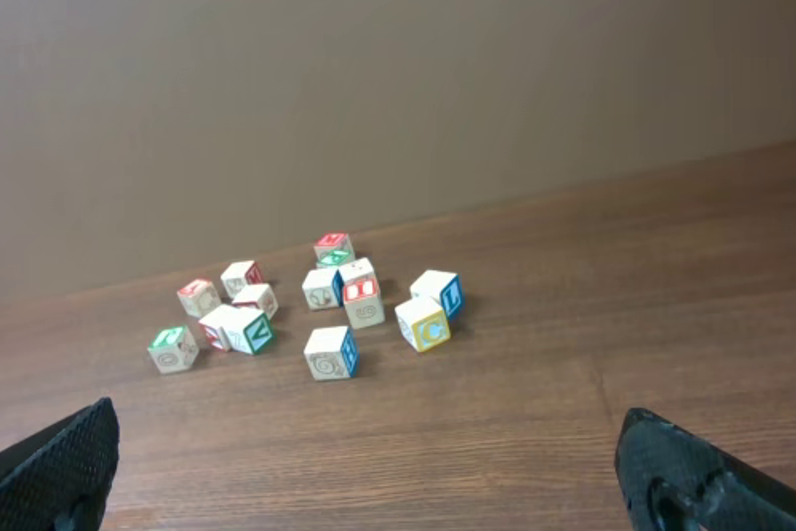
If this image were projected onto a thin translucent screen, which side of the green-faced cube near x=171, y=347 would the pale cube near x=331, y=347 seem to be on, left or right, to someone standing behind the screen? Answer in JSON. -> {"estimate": "left"}
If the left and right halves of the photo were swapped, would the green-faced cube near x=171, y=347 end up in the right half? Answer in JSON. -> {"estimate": "yes"}
